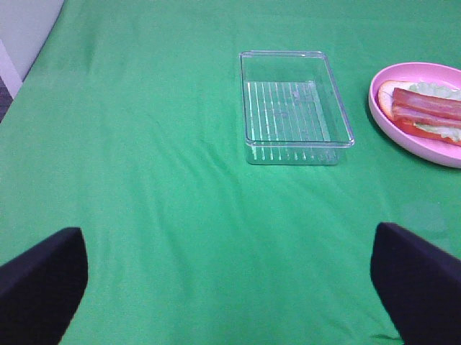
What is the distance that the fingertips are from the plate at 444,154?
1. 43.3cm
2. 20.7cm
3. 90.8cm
1. 43.3cm
